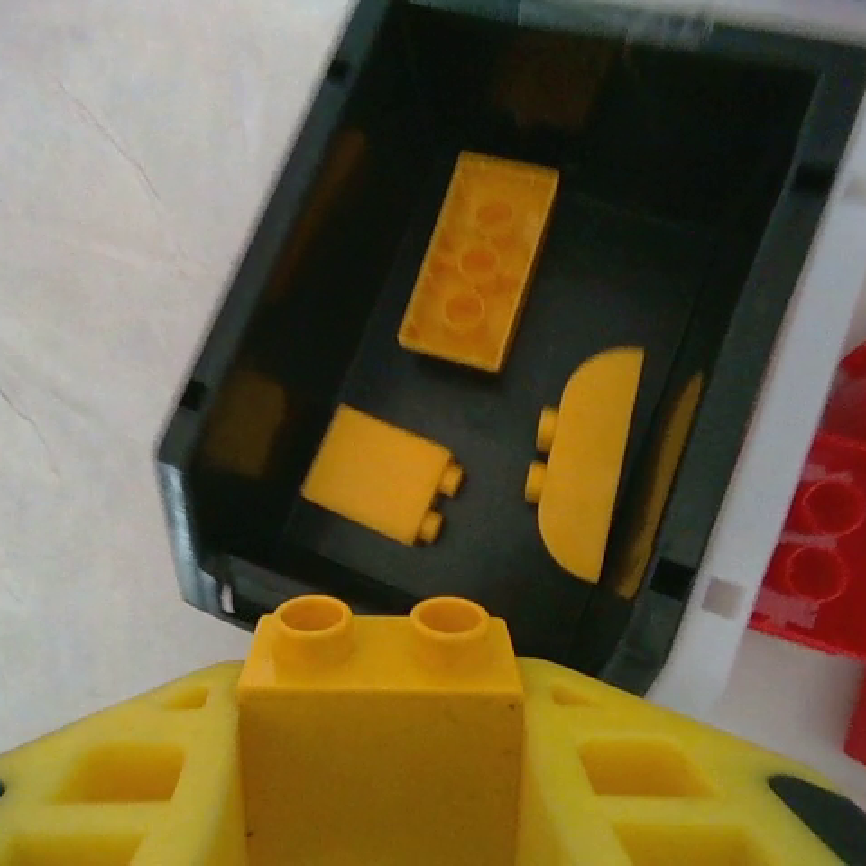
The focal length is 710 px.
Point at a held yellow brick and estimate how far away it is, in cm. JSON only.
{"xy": [381, 713], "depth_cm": 7.4}
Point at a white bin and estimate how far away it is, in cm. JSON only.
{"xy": [810, 307], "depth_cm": 14.3}
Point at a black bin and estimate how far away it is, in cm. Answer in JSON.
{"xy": [235, 415], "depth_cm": 18.1}
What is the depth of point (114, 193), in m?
0.281
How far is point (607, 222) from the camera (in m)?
0.228
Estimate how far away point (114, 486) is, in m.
0.257
